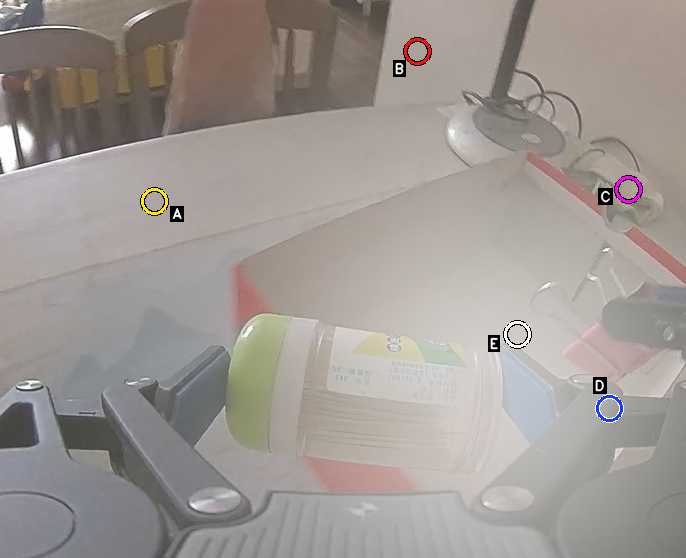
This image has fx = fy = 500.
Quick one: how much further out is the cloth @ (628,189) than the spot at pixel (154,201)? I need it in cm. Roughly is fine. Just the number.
9

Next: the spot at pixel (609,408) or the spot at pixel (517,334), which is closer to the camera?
spot at pixel (609,408)

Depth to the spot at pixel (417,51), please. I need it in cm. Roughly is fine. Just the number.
103

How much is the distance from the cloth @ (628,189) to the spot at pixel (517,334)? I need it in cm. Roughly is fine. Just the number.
31

